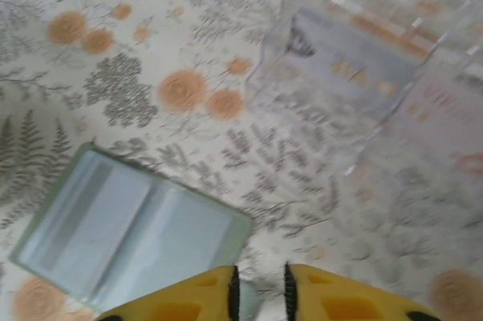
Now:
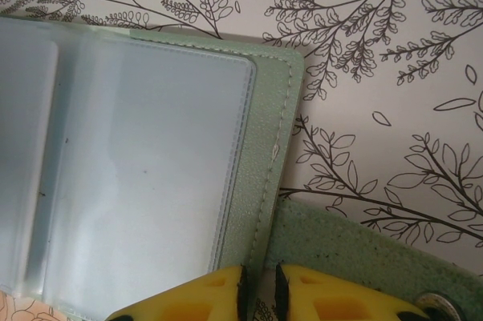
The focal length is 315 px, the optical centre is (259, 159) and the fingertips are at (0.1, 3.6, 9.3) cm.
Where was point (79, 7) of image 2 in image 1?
[159, 167]
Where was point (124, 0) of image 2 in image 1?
[182, 171]
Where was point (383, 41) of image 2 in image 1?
[282, 220]
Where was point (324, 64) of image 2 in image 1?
[258, 223]
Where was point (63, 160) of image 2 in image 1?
[133, 236]
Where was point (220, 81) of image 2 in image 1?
[216, 220]
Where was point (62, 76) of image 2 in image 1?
[146, 198]
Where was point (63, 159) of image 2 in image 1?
[133, 236]
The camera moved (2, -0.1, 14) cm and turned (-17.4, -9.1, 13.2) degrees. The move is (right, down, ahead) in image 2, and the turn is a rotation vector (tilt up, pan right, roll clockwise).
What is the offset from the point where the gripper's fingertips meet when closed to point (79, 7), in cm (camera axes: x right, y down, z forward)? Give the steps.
Match in image 1: (159, 167)
Lens distortion: small
With the camera's turn undone = (159, 167) rotated by (17.4, 9.1, -13.2) degrees = (203, 88)
Parallax in x = 203 − 79 = 124 px
Pixels from centre = 203 − 259 = -56 px
Depth = (focal length × move right − pixels from centre × move ahead) ÷ parallax = (315 × 2 − (-56) × 14) ÷ 124 = (630 − (-784)) ÷ 124 = 1414 ÷ 124 = 11.4 cm
Right of the camera = (x − centre x) × depth ÷ focal length = (79 − 259) × 11.4 ÷ 315 = -6.5 cm
Down from the camera = (y − centre y) × depth ÷ focal length = (7 − 159) × 11.4 ÷ 315 = -5.5 cm
Offset = (right, down, depth) − fingertips = (-6.5, -5.5, 11.4) − (0.1, 3.6, 9.3) = (-6.6, -9.1, 2.1) cm
Between the fingers? no
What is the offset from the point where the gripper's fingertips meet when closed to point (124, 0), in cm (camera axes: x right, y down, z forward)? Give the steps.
Match in image 1: (182, 171)
Lens distortion: small
With the camera's turn undone = (182, 171) rotated by (17.4, 9.1, -13.2) degrees = (226, 87)
Parallax in x = 226 − 124 = 102 px
Pixels from centre = 226 − 259 = -33 px
Depth = (focal length × move right − pixels from centre × move ahead) ÷ parallax = (315 × 2 − (-33) × 14) ÷ 102 = (630 − (-462)) ÷ 102 = 1092 ÷ 102 = 10.7 cm
Right of the camera = (x − centre x) × depth ÷ focal length = (124 − 259) × 10.7 ÷ 315 = -4.6 cm
Down from the camera = (y − centre y) × depth ÷ focal length = (0 − 159) × 10.7 ÷ 315 = -5.4 cm
Offset = (right, down, depth) − fingertips = (-4.6, -5.4, 10.7) − (0.1, 3.6, 9.3) = (-4.7, -9.0, 1.4) cm
Between the fingers? no
